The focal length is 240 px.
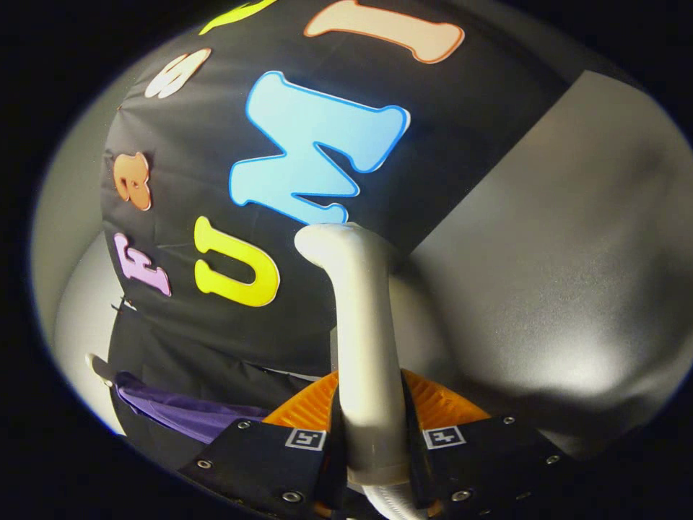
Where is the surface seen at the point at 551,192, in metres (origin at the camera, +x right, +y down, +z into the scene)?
(0.124, -0.051, 0.100)

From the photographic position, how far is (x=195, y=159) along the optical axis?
43.4 centimetres

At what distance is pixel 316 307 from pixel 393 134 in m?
0.57

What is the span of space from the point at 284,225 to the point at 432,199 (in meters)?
0.33

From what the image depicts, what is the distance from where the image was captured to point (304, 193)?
0.47 meters

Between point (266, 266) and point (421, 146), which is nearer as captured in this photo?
point (421, 146)

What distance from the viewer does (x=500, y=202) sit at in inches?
5.48

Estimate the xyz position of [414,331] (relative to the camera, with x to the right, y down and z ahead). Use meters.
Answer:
(0.058, 0.071, 0.190)

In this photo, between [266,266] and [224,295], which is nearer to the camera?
[266,266]

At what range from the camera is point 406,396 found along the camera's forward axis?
0.324 ft

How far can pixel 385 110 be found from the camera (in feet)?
1.07

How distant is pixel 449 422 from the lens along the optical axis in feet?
0.23

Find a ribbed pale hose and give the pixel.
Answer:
(387, 503)

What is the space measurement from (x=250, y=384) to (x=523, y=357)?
3.927ft

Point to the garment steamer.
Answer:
[362,347]

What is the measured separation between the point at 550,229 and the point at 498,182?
0.07m

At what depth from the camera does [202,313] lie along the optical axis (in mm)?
810

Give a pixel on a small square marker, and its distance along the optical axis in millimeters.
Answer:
[306, 438], 61 millimeters

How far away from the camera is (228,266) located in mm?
645

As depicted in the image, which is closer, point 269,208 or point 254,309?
point 269,208

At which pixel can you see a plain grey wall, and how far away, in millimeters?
(574, 253), 81 millimeters
